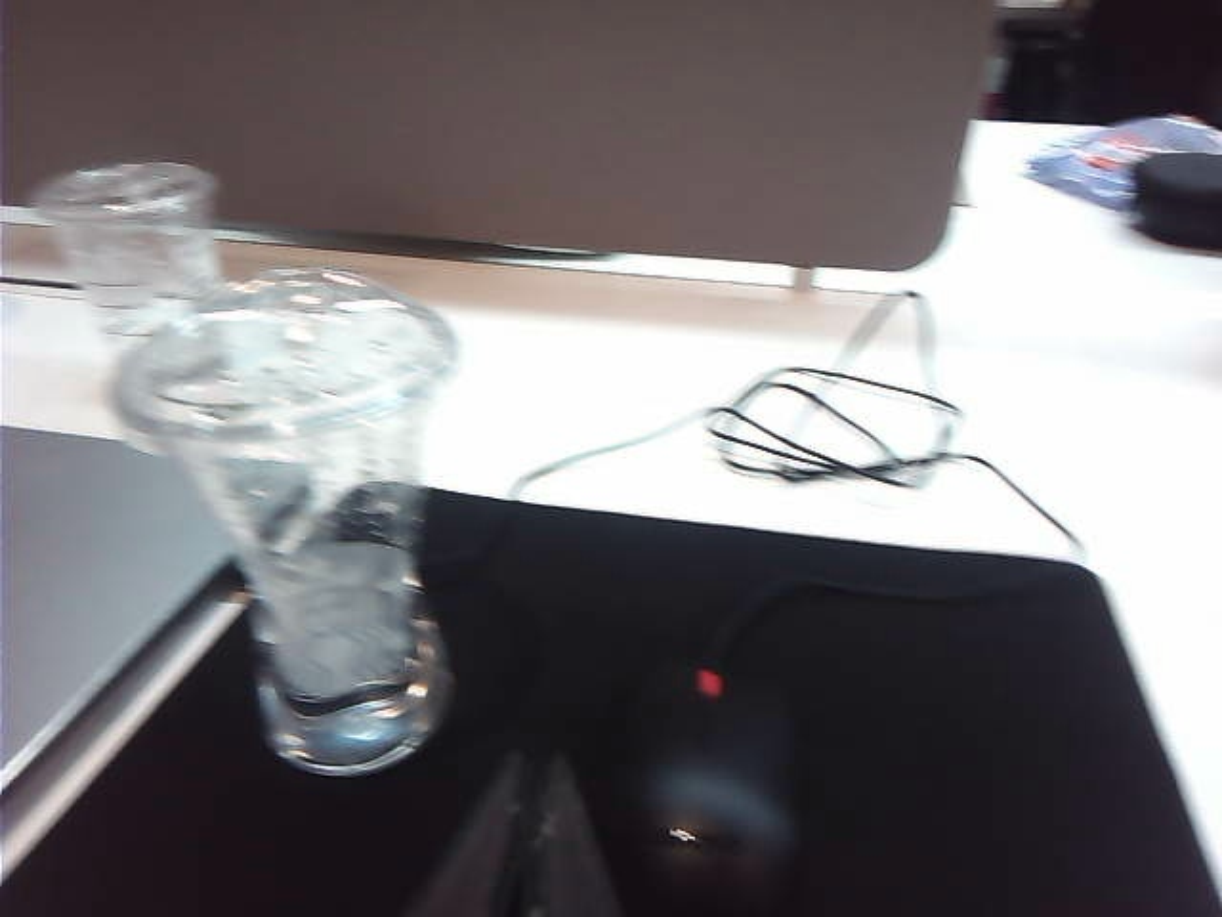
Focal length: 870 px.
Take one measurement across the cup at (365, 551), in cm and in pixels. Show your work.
True span ≈ 16.1 cm
Edge pixels: (244, 284), (441, 717)
Span in the image = sqrt((441 - 244)^2 + (717 - 284)^2) = 476 px
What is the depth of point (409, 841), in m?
0.27
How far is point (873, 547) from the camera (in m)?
0.40
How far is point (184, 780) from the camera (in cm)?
29.2
